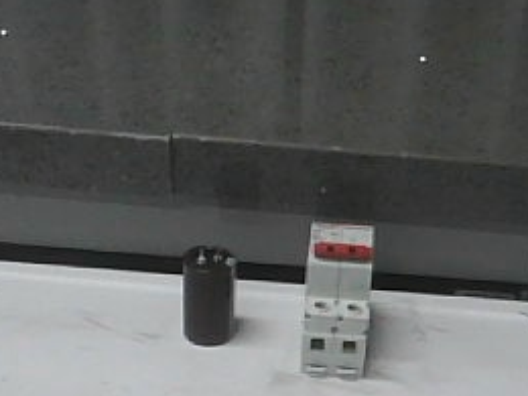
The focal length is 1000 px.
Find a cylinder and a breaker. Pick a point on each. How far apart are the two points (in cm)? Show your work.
Cylinder: pixel (210, 267), depth ≈ 54.9 cm
Breaker: pixel (340, 256), depth ≈ 52.8 cm
Offset across the image ≈ 7.1 cm
Depth offset = 54.9 - 52.8 = 2.1 cm
Straight-line distance = √(offset across the image² + depth offset²) = √(7.1² + 2.1²) = 7.4 cm
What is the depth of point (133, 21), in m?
0.74
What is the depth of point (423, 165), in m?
0.58
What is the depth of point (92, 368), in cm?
55.2
